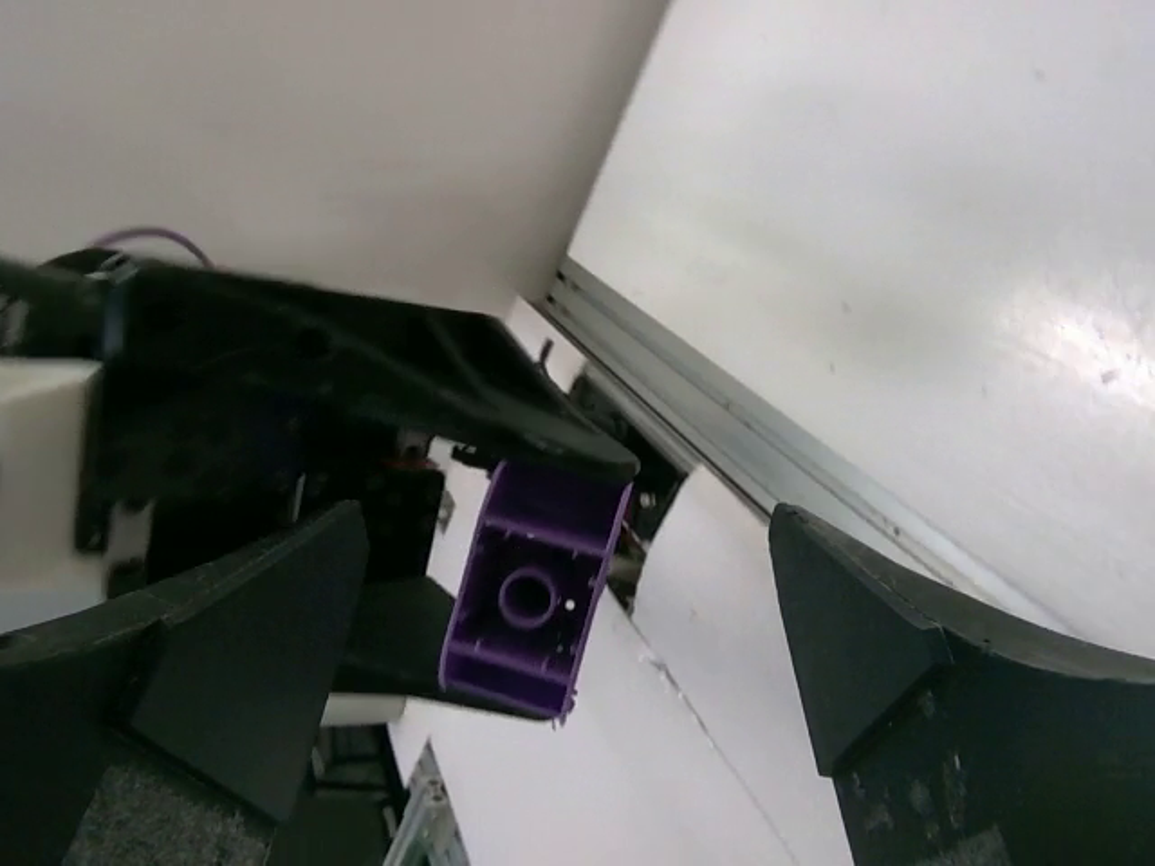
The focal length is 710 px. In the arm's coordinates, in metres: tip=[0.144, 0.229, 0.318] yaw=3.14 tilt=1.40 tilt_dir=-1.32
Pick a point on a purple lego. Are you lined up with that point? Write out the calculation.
Purple lego: pixel (551, 522)
Going straight down, the gripper lands at: (1147, 627)
Error right in the image ≈ -0.016 m
Error up in the image ≈ 0.003 m
Image right, in the arm's axes = (cos(yaw), sin(yaw)) = (cos(3.14), sin(3.14)) = (-1.000, 0.002)
Image up, in the arm's axes = (-sin(yaw), cos(yaw)) = (-0.002, -1.000)
Move = error right × image right + error up × image up = -0.016 × (-1.000, 0.002) + 0.003 × (-0.002, -1.000) = (0.016, -0.003) m
New position = tip + move = (0.144, 0.229) + (0.016, -0.003) = (0.160, 0.226) m
Distance to move = √(0.016² + (-0.003)²) = 0.016 m
Lined up (within 0.02 m)? 0.016 < 0.02, so yes
